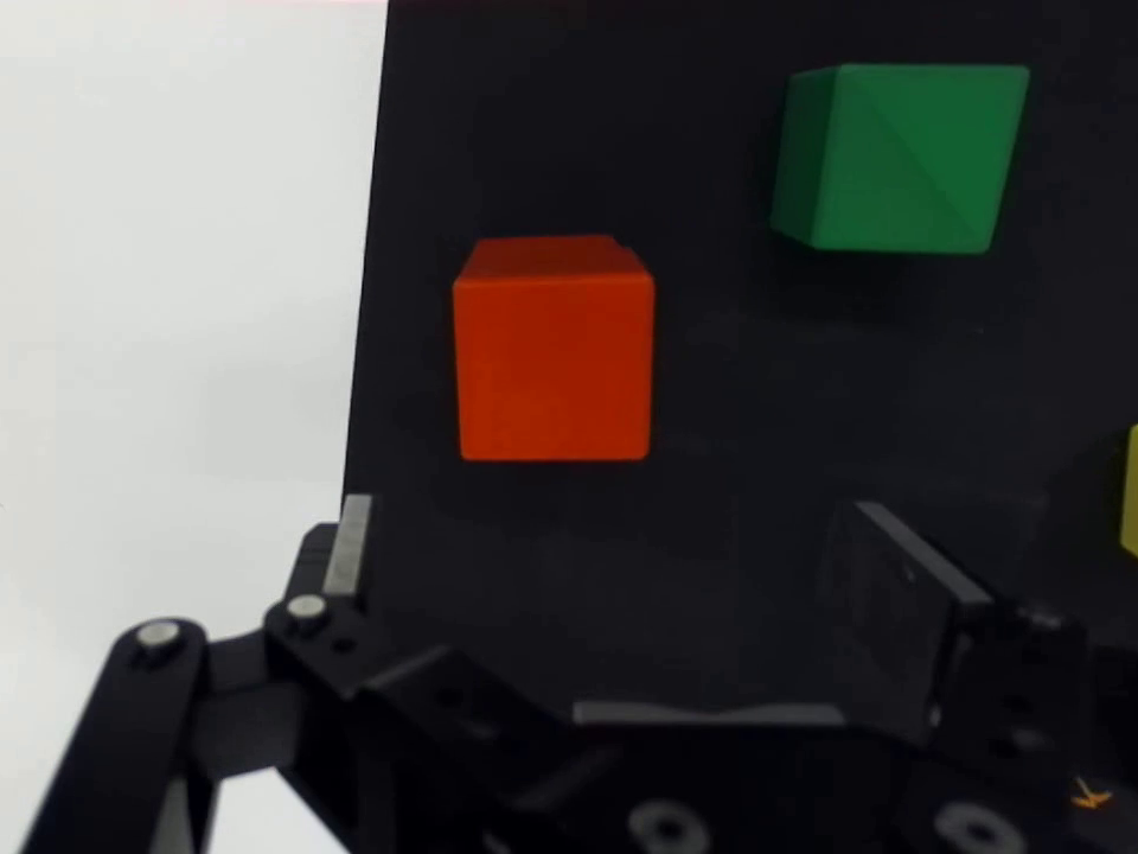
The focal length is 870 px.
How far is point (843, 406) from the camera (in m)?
0.326
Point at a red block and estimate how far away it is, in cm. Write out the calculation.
Position in the image: (554, 368)
Endpoints: (454, 348), (652, 348)
Apparent span = 652 − 454 = 198 px
Real span ≈ 5.0 cm
Depth = focal length × real span / apparent span = 870 × 5.0 / 198 = 22.0 cm
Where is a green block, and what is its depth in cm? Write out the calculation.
Position in the image: (916, 159)
Endpoints: (778, 155), (1010, 161)
Apparent span = √((1010 − 778)² + (161 − 155)²) = 232 px
Real span ≈ 6.7 cm
Depth = focal length × real span / apparent span = 870 × 6.7 / 232 = 25.1 cm
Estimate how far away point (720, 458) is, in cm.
33.9
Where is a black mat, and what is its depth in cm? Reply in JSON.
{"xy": [726, 393], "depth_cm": 32.9}
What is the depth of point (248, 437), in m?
0.364
